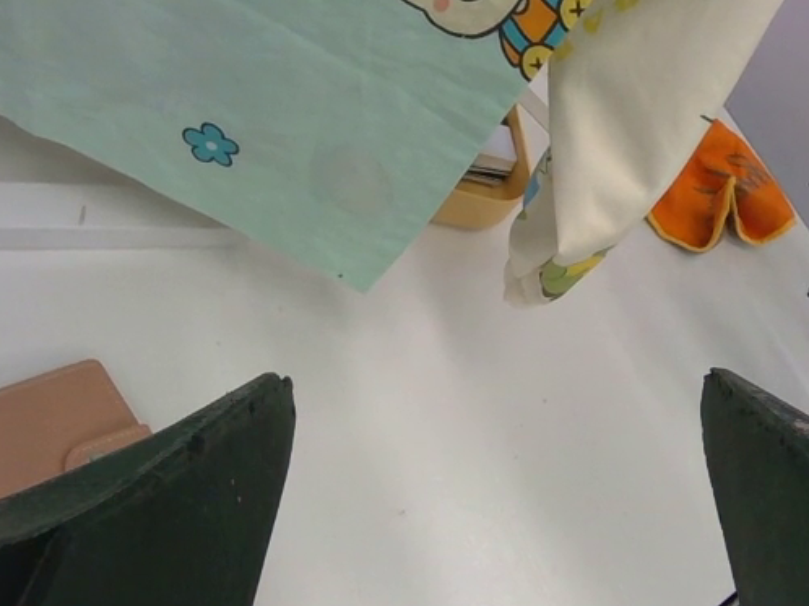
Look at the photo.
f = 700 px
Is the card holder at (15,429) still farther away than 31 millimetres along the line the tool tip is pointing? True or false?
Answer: True.
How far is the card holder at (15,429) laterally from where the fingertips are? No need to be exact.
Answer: 8 inches to the left.
